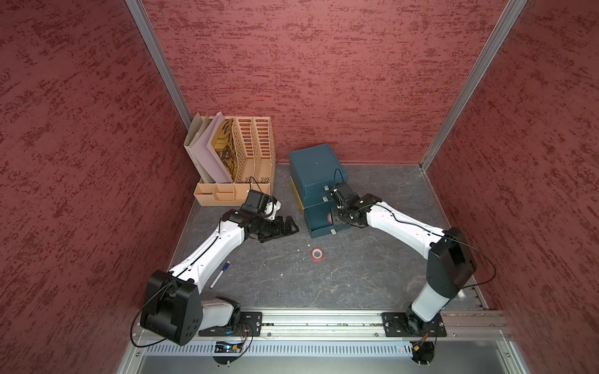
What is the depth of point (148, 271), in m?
0.800
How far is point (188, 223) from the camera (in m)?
1.058
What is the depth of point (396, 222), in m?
0.543
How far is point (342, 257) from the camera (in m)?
0.907
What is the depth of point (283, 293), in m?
0.820
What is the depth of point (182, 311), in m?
0.403
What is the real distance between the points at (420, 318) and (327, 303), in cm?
29.9
